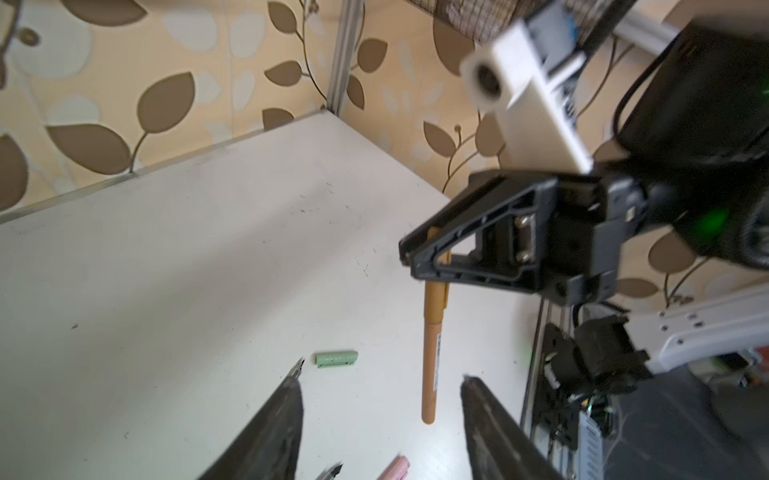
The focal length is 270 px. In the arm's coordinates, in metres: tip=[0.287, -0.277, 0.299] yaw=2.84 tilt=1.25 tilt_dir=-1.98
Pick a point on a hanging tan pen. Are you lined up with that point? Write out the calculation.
Hanging tan pen: pixel (431, 353)
Spot straight below the gripper: (301, 477)
Error right in the image ≈ 0.055 m
Error up in the image ≈ 0.044 m
Image right, in the arm's axes = (cos(yaw), sin(yaw)) = (cos(2.84), sin(2.84)) = (-0.955, 0.297)
Image up, in the arm's axes = (-sin(yaw), cos(yaw)) = (-0.297, -0.955)
Move = error right * image right + error up * image up = 0.055 * (-0.955, 0.297) + 0.044 * (-0.297, -0.955) = (-0.066, -0.026) m
Target = tip + move = (0.287, -0.277) + (-0.066, -0.026) = (0.221, -0.303) m
Length of the move = sqrt((-0.066)^2 + (-0.026)^2) = 0.071 m
Lined up (within 0.02 m)? 0.071 >= 0.02, so no
